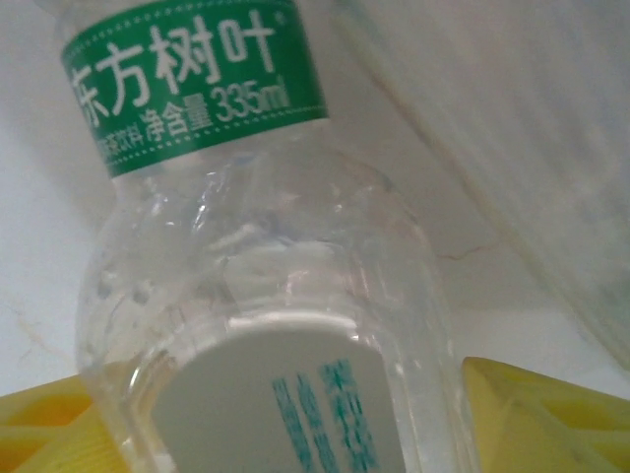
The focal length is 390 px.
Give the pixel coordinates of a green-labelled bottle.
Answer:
(266, 276)

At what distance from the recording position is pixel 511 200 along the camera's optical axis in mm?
97

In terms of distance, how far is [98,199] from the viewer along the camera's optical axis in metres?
0.10

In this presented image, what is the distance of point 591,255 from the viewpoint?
10.2 cm

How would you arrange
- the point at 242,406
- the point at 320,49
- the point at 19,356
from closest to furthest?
1. the point at 242,406
2. the point at 320,49
3. the point at 19,356

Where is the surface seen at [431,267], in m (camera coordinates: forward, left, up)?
(0.104, -0.032, -0.008)

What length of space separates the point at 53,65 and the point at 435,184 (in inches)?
3.76

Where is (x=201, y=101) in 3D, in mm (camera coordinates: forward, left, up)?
(65, 19, 23)

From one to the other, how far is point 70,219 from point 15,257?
2.2cm

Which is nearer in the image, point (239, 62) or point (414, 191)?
point (239, 62)

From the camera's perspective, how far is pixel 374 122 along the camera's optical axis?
0.301 feet

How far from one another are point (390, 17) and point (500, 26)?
0.079ft

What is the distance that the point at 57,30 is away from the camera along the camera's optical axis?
3.43 inches

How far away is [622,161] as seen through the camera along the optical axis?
0.09m

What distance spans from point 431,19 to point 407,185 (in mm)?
37

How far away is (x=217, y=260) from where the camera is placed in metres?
0.07

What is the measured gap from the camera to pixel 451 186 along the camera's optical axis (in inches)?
3.80

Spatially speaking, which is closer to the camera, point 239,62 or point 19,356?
point 239,62
